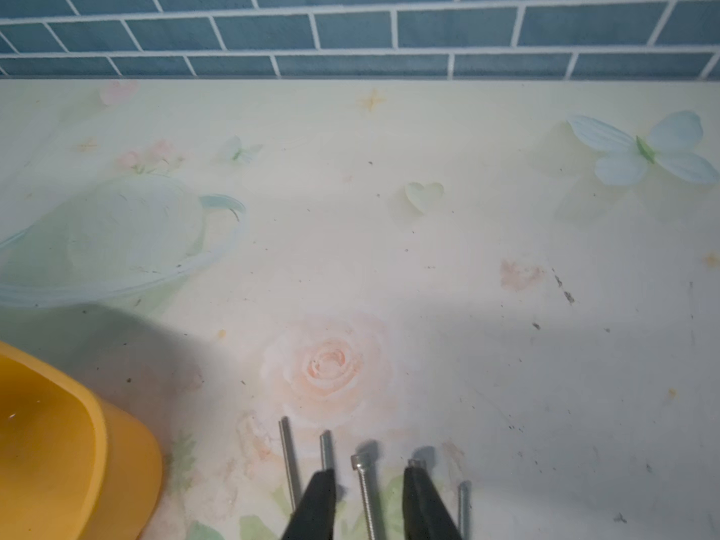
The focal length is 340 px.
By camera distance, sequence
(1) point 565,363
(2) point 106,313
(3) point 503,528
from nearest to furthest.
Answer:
(3) point 503,528 → (1) point 565,363 → (2) point 106,313

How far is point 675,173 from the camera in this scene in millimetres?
287

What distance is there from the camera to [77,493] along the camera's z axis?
8.46 inches

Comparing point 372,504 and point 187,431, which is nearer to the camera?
point 372,504

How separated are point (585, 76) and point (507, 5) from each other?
0.115m

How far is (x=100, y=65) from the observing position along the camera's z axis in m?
0.510

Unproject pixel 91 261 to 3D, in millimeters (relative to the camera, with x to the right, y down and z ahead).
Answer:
(-249, -7, 315)

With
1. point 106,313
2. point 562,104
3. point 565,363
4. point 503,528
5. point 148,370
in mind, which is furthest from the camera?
point 562,104

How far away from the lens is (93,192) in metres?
0.365

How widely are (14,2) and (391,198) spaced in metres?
0.564

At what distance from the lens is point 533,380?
0.716 feet

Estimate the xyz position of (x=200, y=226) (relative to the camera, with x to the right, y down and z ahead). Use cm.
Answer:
(-14.9, -3.6, 32.0)

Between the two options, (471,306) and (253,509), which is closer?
(253,509)

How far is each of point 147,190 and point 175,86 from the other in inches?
6.82

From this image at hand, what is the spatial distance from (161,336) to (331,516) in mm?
238

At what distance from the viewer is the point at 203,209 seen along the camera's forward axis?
330 millimetres

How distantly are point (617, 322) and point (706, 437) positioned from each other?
0.239 ft

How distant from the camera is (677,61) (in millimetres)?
353

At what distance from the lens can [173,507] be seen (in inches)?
8.06

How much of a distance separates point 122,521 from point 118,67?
564 millimetres

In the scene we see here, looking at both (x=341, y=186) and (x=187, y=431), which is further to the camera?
(x=341, y=186)

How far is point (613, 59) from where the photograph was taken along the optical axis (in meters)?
0.365

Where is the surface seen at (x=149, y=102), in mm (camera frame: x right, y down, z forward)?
(-266, -196, 440)
